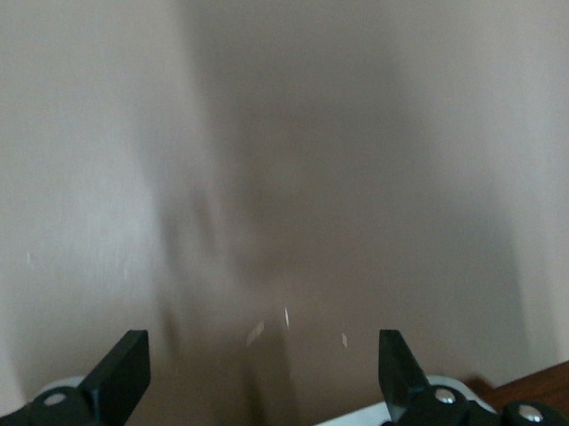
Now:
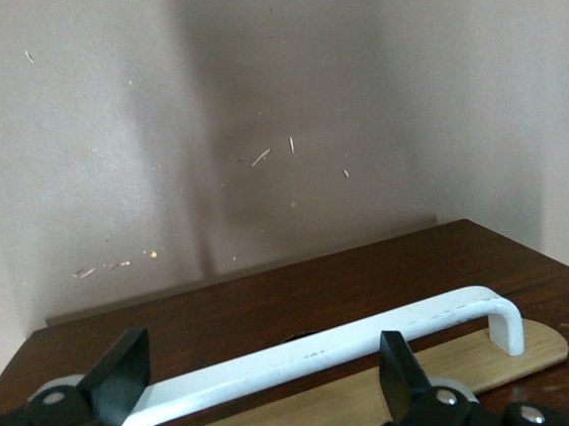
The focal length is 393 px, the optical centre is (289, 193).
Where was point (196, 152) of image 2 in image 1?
[189, 338]
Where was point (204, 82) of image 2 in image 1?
[196, 270]
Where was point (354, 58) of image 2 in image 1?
[345, 232]
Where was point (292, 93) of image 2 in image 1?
[285, 271]
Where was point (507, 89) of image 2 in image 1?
[507, 244]
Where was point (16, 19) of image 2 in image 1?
[18, 231]
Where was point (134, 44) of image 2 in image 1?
[128, 242]
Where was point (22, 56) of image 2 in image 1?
[21, 262]
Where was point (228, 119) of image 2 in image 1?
[221, 303]
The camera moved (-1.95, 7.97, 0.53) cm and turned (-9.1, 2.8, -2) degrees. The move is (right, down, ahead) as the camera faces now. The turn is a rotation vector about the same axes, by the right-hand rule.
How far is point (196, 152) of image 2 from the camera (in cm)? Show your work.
In image 1: (189, 338)
Lens distortion: small
Without the rotation = (189, 338) rotated by (9.1, -2.8, 2) degrees = (169, 268)
Disparity in y = 268 - 152 = 116 px
Pixels from centre = 268 - 193 = 75 px
Depth = (focal length * move down - pixels from centre * move ahead) / disparity = (393 * 7.97 - 75 * 0.53) / 116 = (3132.21 - 39.75) / 116 = 3092.46 / 116 = 26.7 cm
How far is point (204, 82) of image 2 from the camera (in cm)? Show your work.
In image 1: (196, 270)
Lens distortion: small
Without the rotation = (196, 270) rotated by (9.1, -2.8, 2) degrees = (176, 204)
Disparity in y = 204 - 82 = 122 px
Pixels from centre = 204 - 193 = 11 px
Depth = (focal length * move down - pixels from centre * move ahead) / disparity = (393 * 7.97 - 11 * 0.53) / 122 = (3132.21 - 5.83) / 122 = 3126.38 / 122 = 25.6 cm
